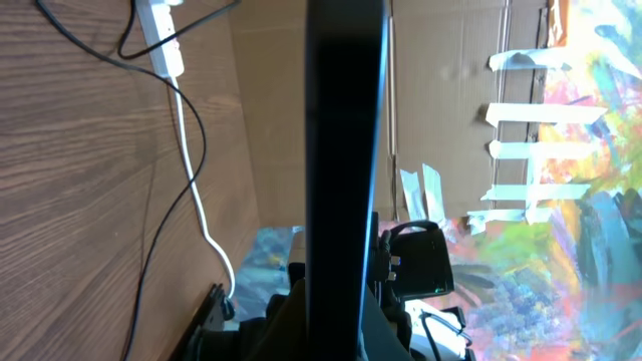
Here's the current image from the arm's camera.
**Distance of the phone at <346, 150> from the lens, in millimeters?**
47 millimeters

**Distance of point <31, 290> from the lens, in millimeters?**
291 millimeters

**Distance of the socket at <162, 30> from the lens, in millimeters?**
494 millimeters

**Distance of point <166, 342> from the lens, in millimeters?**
489 millimeters

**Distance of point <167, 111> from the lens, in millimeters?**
540 millimeters

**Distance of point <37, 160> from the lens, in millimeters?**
305 millimeters

